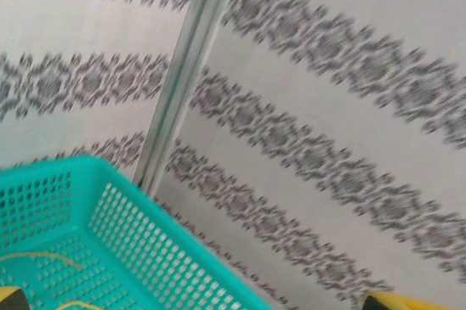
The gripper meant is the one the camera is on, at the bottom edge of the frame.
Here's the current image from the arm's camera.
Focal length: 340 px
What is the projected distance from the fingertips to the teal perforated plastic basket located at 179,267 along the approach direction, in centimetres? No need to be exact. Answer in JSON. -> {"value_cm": 25}
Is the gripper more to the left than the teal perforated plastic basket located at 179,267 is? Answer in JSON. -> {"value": false}
